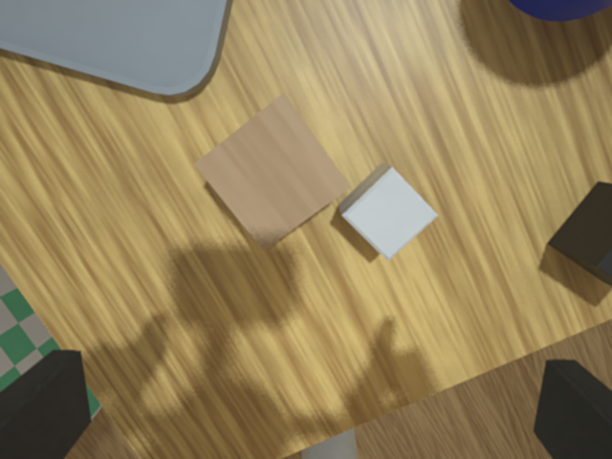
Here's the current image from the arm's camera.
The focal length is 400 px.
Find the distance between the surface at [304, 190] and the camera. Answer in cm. 16.2 centimetres
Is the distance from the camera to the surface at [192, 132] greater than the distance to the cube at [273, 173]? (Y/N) Y
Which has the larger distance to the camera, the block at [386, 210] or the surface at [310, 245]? the surface at [310, 245]
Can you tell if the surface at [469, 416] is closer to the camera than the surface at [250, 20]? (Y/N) N
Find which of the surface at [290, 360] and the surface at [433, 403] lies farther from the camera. the surface at [433, 403]
